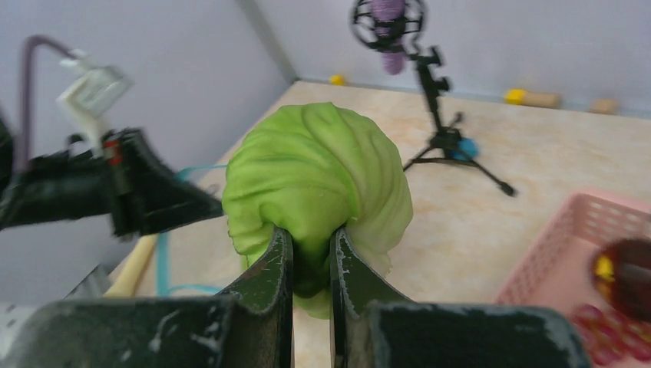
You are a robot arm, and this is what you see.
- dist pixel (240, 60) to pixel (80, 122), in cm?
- 71 centimeters
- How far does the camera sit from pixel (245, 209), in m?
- 0.14 meters
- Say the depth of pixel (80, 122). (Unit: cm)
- 27 centimeters
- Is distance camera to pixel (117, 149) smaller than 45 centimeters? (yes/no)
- Yes
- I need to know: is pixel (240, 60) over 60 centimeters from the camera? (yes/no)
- Yes
